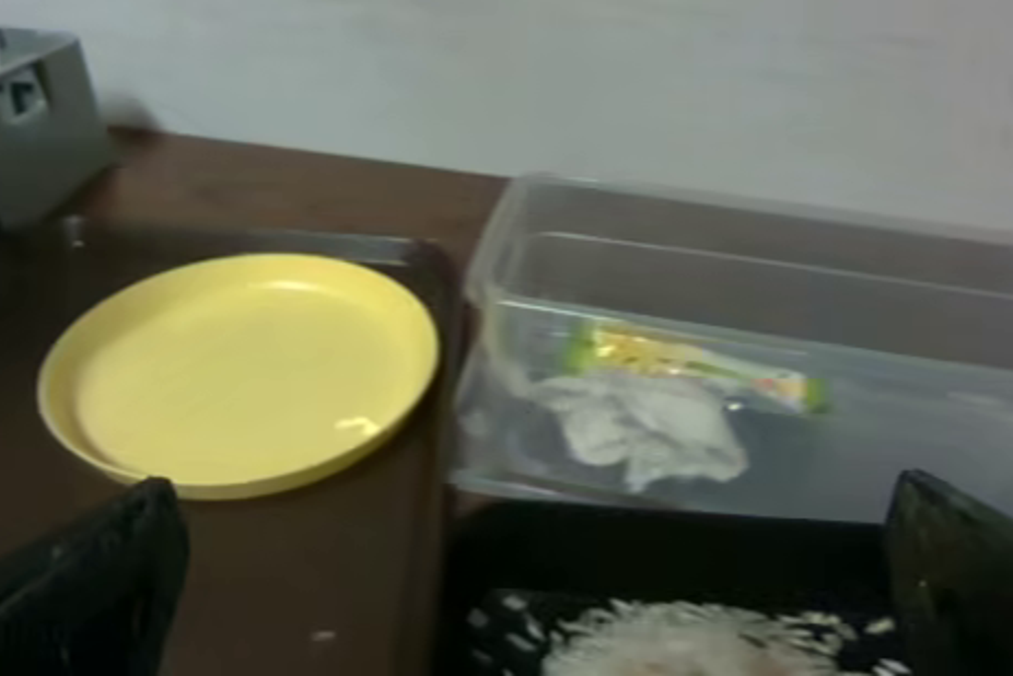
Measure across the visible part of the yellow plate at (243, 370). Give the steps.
Physical size ≈ 18.7 cm
Edge pixels: (43, 409), (435, 344)
Apparent size = √((435 − 43)² + (409 − 344)²) = 397 px
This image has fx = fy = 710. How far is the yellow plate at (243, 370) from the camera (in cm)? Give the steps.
Depth = focal length × physical size / apparent size = 710 × 18.7 / 397 = 33.4 cm
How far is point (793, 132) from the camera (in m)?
0.560
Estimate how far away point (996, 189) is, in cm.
55.5
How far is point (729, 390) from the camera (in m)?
0.342
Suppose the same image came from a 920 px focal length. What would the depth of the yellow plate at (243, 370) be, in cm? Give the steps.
Depth = focal length × physical size / apparent size = 920 × 18.7 / 397 = 43.3 cm
